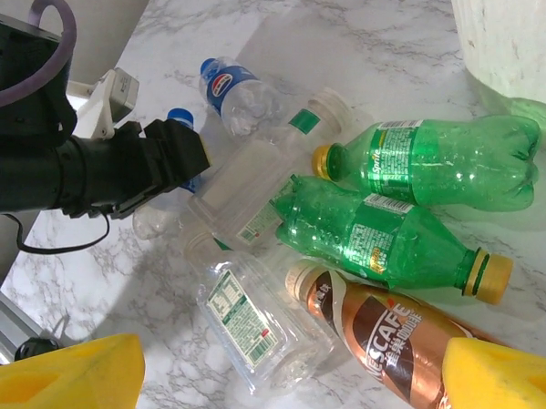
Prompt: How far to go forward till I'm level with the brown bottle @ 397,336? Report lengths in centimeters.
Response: 8.8

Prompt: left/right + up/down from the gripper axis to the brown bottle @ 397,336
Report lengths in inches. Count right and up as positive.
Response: 2.3, -3.0

